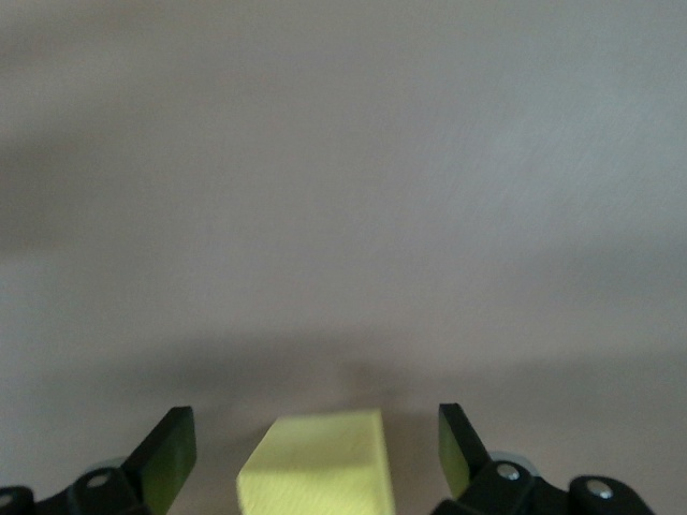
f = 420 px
[INFO] the point at (672, 220) depth from viewpoint: 211 millimetres
[INFO] the point at (200, 52) depth value: 246 millimetres
[INFO] distance from camera to the point at (120, 349): 252 millimetres
